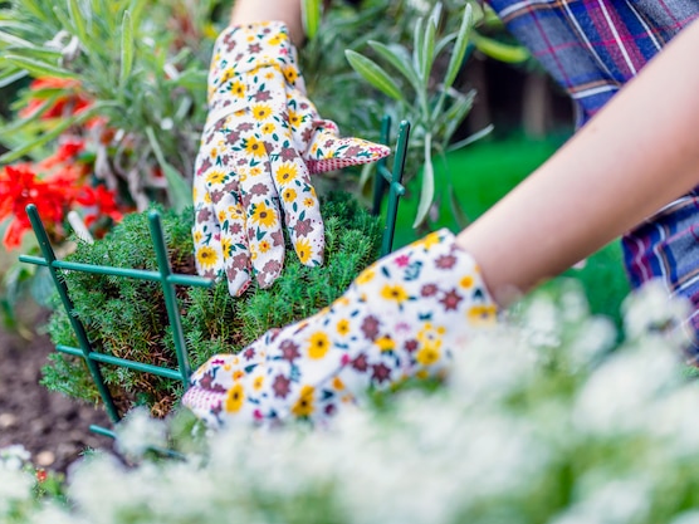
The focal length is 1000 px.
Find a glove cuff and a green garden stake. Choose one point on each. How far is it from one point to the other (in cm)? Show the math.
Glove cuff: pixel (252, 57), depth ~ 89.2 cm
Green garden stake: pixel (69, 308), depth ~ 81.4 cm
Gap across the image ~ 26.5 cm
Depth gap = 89.2 - 81.4 = 7.8 cm
Total distance = sqrt(gap across the image**2 + depth gap**2) = sqrt(26.5**2 + 7.8**2) = 27.6 cm
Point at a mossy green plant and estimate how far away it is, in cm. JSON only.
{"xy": [201, 308], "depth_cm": 79.4}
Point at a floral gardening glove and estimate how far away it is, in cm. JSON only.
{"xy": [353, 341], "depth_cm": 66.4}
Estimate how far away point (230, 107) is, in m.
0.866
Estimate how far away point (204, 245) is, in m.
0.827
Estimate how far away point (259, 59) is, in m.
0.886
